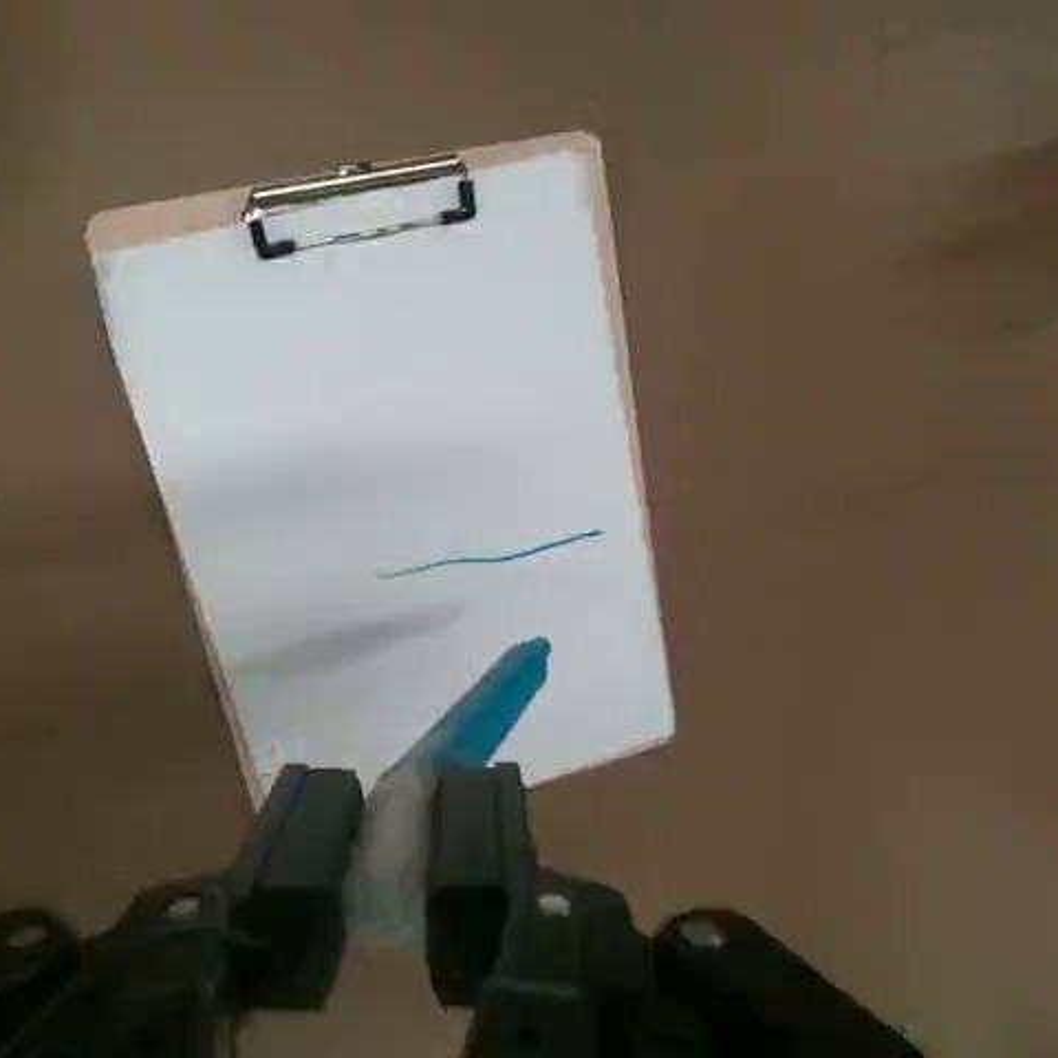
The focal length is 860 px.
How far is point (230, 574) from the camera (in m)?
0.381
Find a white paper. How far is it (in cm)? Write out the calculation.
Position in the image: (360, 441)
Endpoints: (169, 514), (638, 446)
Apparent size = √((638 - 169)² + (514 - 446)²) = 474 px
Physical size ≈ 22.1 cm
Distance = focal length · physical size / apparent size = 860 · 22.1 / 474 = 40.1 cm
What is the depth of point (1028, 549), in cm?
49.7
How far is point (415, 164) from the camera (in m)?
0.358
